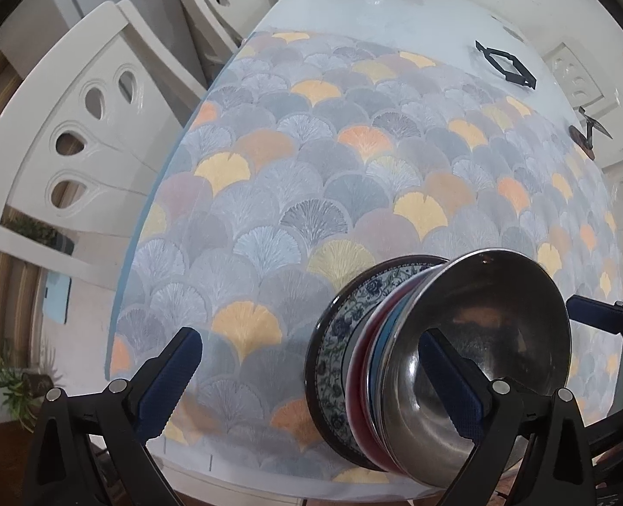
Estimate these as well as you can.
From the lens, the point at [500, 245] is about 226 millimeters away.
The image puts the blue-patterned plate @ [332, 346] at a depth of 178 millimeters.
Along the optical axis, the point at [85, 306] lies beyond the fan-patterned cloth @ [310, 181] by 737 millimeters.
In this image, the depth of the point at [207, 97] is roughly 257 millimeters.
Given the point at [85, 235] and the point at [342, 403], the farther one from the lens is the point at [85, 235].
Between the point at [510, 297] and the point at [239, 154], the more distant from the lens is the point at [239, 154].
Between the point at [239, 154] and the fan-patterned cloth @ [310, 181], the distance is 77 millimeters.
